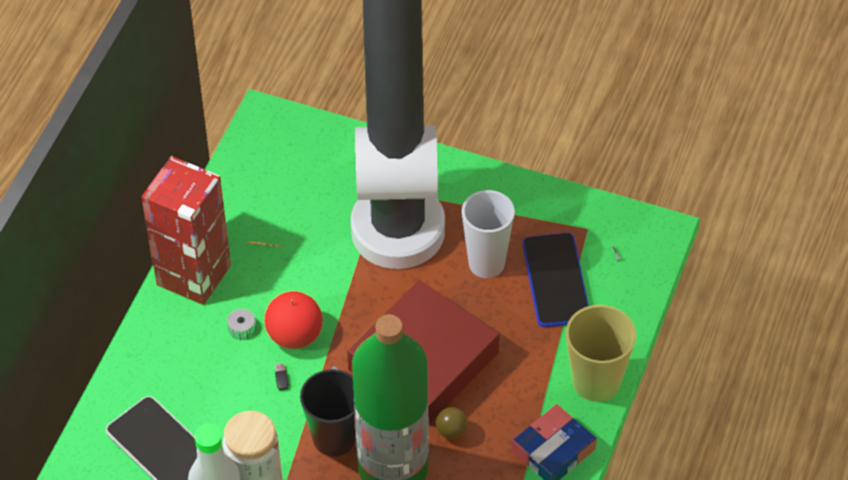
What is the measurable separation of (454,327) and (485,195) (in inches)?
7.07

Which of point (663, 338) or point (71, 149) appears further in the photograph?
point (663, 338)

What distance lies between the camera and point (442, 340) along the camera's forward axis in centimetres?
304.9

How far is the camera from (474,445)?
3009 millimetres

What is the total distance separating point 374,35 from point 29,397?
663 mm

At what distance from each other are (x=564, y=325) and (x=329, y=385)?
33.6cm

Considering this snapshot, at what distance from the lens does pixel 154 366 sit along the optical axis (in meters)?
3.08

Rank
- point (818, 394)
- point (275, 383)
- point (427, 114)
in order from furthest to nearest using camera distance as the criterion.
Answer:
point (427, 114), point (818, 394), point (275, 383)

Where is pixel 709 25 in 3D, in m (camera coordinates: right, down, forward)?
(0.553, -0.415, 4.657)

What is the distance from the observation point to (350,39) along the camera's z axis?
4.64 m

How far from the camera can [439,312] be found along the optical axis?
121.04 inches

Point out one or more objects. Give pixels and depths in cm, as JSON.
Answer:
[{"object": "cup", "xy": [330, 411], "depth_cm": 301.5}]

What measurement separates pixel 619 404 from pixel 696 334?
1.21m

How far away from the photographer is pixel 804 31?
15.245ft

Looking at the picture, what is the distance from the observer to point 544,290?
313.9cm

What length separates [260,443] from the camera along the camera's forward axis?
2.84 m

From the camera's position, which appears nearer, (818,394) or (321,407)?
(321,407)

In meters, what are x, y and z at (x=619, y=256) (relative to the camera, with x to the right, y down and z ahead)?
(0.259, 0.022, 3.183)
